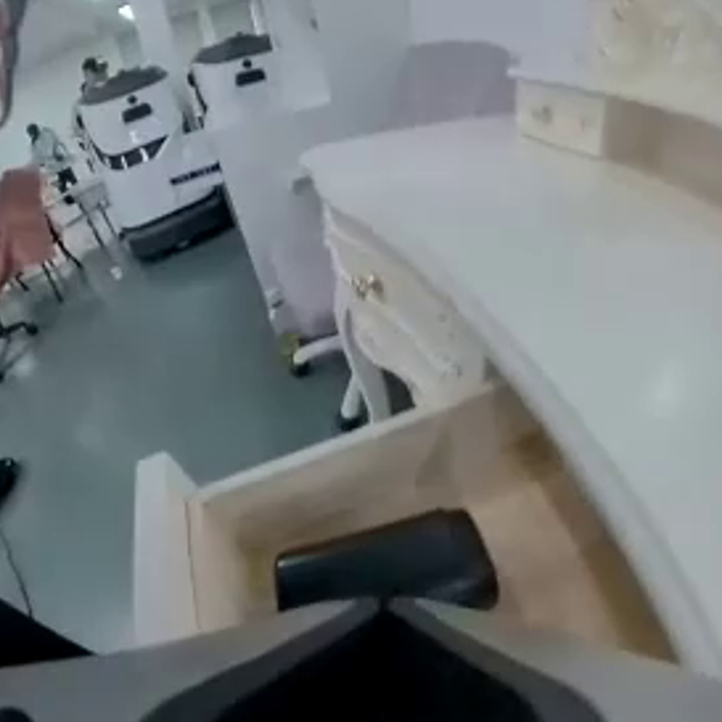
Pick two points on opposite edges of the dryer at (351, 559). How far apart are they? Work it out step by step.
Physical span ≈ 12.7 cm
Edges: (276, 559), (490, 559)
Span in the image = 490 - 276 = 214 px
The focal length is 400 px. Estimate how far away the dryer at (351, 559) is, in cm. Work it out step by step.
Depth = focal length * physical span / span in the image = 400 * 12.7 / 214 = 23.7 cm
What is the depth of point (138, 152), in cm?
165.6
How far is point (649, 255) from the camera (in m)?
0.28
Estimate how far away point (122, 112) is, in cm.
151.3
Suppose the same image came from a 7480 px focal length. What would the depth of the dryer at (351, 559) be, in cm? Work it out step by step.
Depth = focal length * physical span / span in the image = 7480 * 12.7 / 214 = 443.9 cm
